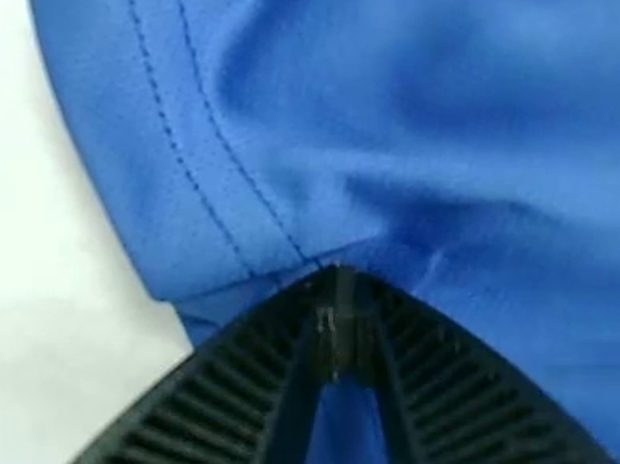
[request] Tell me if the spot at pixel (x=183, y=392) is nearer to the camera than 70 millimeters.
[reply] no
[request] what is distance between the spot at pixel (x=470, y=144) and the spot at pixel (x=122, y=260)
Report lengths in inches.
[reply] 2.5 inches
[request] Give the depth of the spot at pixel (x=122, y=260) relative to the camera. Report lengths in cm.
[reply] 13.3 centimeters
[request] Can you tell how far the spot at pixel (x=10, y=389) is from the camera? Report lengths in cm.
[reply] 14.4 centimeters
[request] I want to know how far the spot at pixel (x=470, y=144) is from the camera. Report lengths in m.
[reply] 0.115 meters
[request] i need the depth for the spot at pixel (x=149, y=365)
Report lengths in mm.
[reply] 137 millimeters
